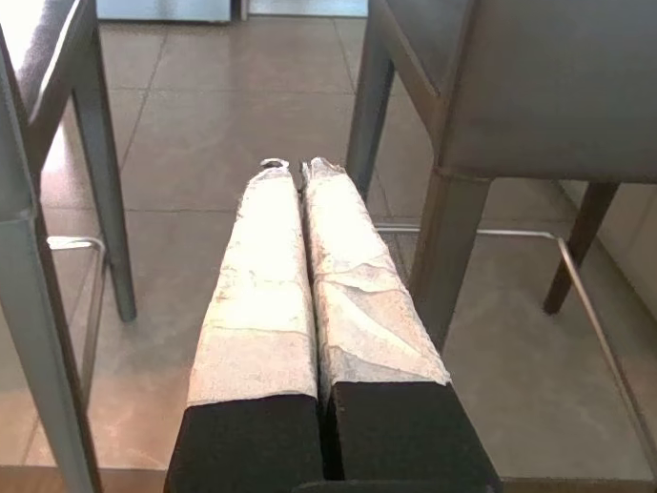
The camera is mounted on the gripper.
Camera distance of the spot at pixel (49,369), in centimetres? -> About 47.2 centimetres
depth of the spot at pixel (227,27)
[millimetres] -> About 2097 millimetres
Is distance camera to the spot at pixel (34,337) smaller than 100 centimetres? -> Yes
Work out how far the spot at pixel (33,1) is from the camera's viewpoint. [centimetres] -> About 58.4 centimetres
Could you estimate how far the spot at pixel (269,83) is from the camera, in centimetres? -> About 176.8 centimetres
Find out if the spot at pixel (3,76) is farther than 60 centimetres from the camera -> No
